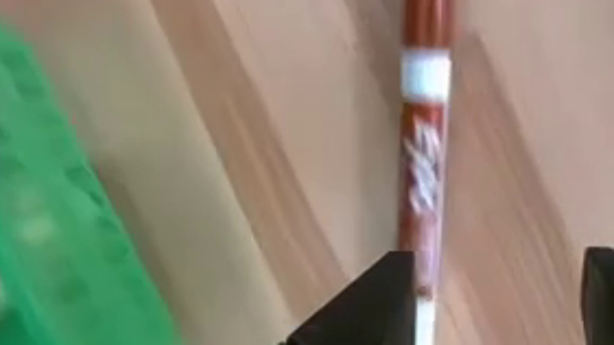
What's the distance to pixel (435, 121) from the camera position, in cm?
around 15.6 centimetres
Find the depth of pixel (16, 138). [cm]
around 15.5 centimetres
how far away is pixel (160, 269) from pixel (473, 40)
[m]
around 0.098 metres
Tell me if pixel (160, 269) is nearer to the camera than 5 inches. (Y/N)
N
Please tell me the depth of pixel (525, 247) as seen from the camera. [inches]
around 6.5 inches
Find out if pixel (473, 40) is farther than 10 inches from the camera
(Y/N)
N
